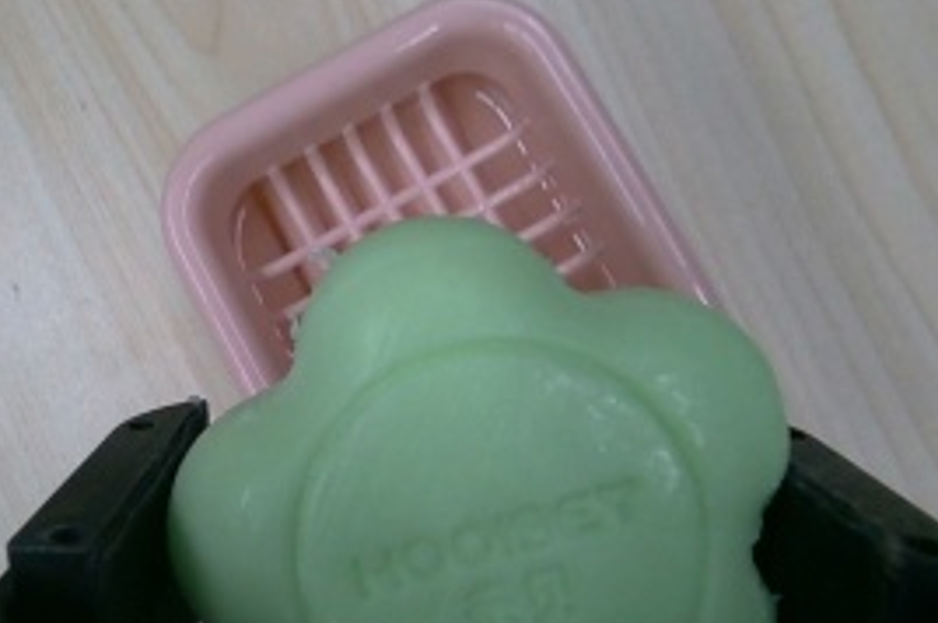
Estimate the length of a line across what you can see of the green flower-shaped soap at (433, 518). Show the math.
Physical size ~ 5.7 cm
Opposite edges: (173, 518), (757, 518)
Size in pixels = 757 - 173 = 584 px
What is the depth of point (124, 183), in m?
0.177
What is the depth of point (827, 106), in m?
0.172
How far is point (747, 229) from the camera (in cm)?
17.2
